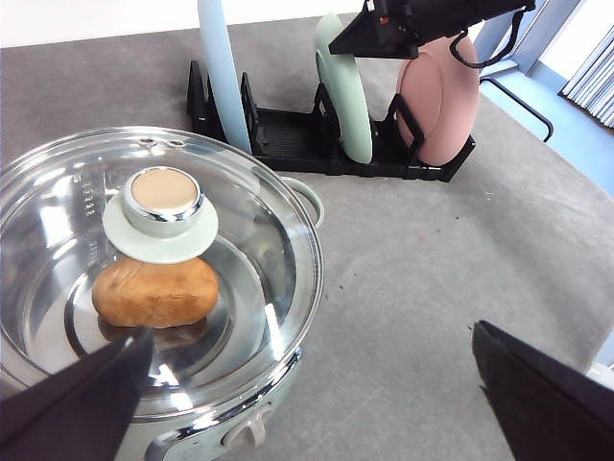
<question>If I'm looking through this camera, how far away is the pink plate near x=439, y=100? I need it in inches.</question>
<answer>About 23.2in.</answer>
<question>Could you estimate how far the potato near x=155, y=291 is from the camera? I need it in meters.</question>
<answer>Looks like 0.334m.</answer>
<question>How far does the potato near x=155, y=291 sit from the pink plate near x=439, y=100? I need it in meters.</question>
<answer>Around 0.443m.</answer>
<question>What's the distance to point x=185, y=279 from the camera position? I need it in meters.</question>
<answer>Around 0.345m.</answer>
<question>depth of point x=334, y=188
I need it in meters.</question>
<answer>The camera is 0.622m from point x=334, y=188.</answer>
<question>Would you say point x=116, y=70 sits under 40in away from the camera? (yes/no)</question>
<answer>Yes</answer>
